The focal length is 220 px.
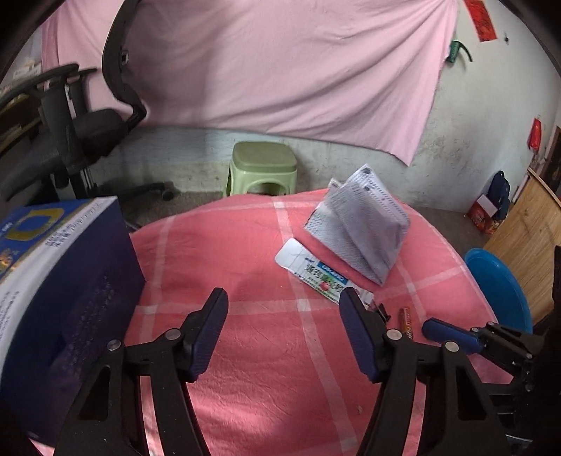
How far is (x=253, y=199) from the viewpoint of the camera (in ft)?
0.623

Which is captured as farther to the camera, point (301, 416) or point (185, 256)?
point (185, 256)

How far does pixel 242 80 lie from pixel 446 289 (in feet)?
2.731

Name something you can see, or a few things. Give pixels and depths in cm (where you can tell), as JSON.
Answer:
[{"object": "hanging pale pink fabric sheet", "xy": [281, 63], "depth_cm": 59.8}, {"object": "pink-and-white checked cotton cloth", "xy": [267, 351], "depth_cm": 10.2}, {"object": "distant black mesh office chair", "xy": [74, 133]}]

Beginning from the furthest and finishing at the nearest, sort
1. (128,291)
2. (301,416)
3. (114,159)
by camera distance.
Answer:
(114,159) → (128,291) → (301,416)

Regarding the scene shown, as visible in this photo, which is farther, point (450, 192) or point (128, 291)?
point (450, 192)

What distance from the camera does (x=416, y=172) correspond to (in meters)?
1.098

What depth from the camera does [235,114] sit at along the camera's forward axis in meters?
0.723

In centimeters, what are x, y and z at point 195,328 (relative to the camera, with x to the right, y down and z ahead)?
(-3.4, 3.7, 7.6)

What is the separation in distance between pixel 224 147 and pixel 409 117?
0.885 meters

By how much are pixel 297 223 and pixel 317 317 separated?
7.9 cm

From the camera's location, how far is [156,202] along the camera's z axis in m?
0.891

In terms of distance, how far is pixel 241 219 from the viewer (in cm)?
17.2

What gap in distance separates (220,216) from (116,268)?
0.095 meters

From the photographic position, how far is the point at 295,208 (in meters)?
0.186

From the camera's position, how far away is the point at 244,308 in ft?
0.391

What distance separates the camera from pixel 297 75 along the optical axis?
63.7cm

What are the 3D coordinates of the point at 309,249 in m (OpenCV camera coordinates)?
(0.021, 0.009, 0.161)
